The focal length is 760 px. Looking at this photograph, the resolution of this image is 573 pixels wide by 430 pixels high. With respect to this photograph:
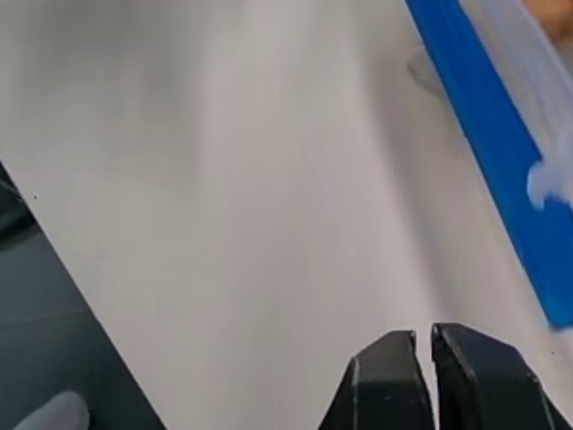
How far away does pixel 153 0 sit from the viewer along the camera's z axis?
37.2cm

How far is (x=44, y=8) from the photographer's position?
1.316 ft

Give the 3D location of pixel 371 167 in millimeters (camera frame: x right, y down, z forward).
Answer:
(29, -16, 257)

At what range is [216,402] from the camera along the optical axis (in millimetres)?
226

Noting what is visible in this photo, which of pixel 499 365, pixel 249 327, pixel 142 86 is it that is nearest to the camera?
pixel 499 365

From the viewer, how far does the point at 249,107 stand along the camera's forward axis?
300 mm

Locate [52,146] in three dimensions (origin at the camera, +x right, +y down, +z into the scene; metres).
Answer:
(-0.095, -0.027, 0.329)

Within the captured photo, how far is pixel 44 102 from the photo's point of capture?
0.351 meters

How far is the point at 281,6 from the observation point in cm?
33.3

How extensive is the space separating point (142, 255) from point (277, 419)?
0.284ft

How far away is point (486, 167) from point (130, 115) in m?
0.197

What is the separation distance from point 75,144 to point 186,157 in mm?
56

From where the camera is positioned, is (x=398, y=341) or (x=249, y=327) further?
(x=249, y=327)

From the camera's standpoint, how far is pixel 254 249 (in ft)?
0.837

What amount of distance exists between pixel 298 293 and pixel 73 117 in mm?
150

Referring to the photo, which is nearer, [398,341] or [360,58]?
[398,341]

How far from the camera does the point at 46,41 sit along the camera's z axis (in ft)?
1.253

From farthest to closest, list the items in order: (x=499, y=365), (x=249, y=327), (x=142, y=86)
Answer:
(x=142, y=86), (x=249, y=327), (x=499, y=365)

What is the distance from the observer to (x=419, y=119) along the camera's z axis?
26.1 centimetres

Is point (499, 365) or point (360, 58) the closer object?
point (499, 365)

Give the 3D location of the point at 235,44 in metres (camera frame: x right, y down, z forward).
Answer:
(-0.020, -0.070, 0.329)

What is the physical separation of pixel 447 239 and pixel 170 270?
0.316 feet

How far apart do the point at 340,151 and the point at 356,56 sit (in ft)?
0.156
